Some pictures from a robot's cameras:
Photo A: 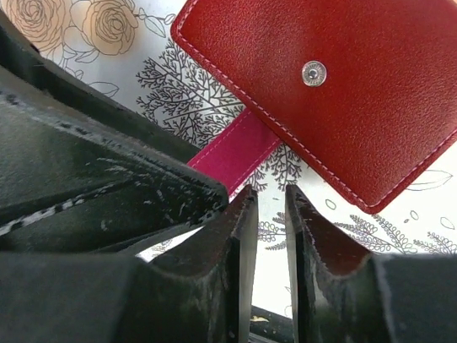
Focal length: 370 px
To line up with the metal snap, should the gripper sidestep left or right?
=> right
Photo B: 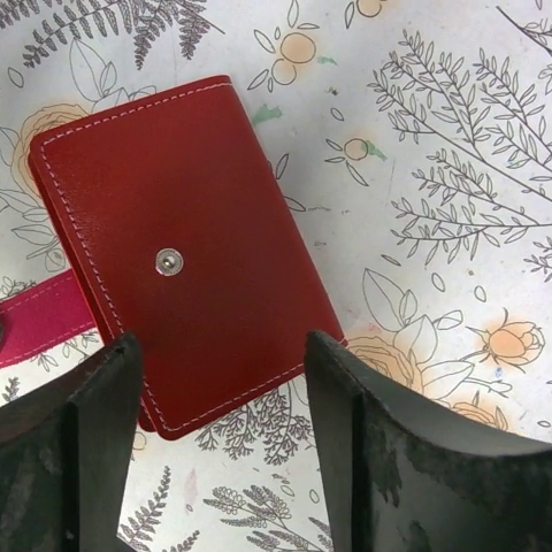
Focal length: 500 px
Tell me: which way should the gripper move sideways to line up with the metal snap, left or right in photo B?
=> left
